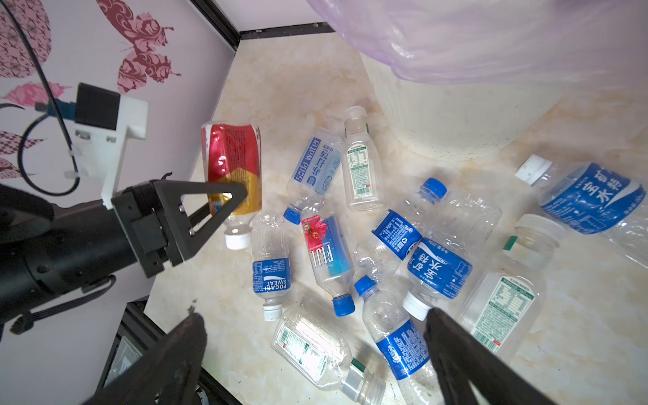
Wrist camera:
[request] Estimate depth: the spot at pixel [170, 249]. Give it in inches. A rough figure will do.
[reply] 7
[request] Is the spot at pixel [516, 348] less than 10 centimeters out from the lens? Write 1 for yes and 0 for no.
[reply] 0
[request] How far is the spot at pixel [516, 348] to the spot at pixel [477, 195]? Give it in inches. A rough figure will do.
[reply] 7
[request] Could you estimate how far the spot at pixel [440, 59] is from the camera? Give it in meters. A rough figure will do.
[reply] 0.14
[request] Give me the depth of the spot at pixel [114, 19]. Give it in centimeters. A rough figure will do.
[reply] 45
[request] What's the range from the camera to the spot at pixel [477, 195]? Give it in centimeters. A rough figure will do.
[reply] 32
